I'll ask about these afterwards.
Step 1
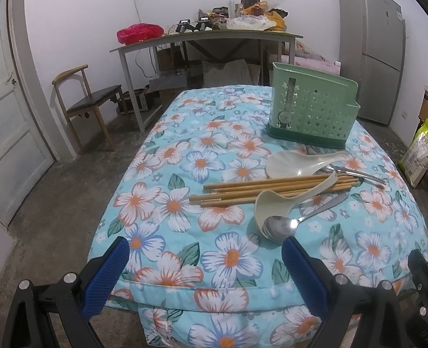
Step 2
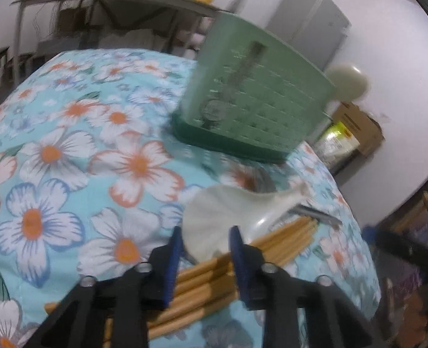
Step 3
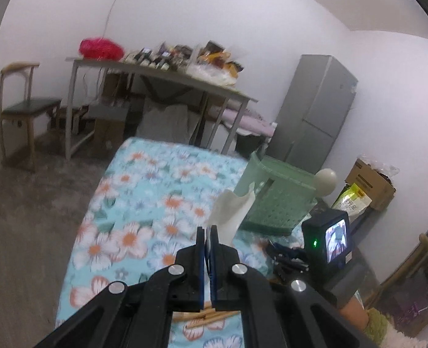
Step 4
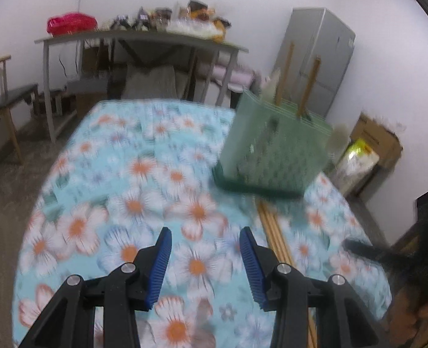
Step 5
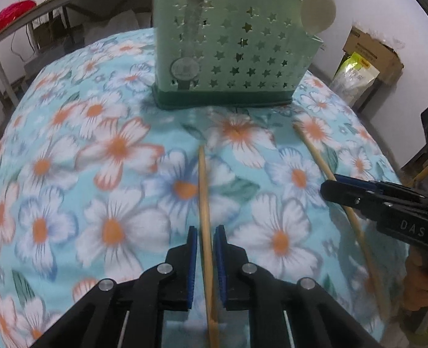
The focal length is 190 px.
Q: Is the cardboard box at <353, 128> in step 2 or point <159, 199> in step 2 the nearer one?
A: point <159, 199> in step 2
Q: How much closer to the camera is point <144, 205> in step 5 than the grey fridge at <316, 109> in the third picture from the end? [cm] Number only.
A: 167.1
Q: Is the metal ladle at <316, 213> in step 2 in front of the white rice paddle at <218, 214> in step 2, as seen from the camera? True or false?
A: false
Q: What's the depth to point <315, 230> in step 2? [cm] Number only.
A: 19.6
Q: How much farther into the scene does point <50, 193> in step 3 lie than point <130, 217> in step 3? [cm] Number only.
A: 49.1
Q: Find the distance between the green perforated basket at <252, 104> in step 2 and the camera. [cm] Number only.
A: 17.5
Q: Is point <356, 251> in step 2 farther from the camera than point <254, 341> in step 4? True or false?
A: true
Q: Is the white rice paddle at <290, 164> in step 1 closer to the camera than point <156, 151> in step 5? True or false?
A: false
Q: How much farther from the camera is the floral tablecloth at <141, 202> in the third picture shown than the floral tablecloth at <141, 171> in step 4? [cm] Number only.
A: 7.7
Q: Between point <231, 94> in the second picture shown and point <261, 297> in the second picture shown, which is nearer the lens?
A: point <261, 297> in the second picture shown
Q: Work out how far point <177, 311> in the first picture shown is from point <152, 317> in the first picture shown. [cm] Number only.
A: 3.4
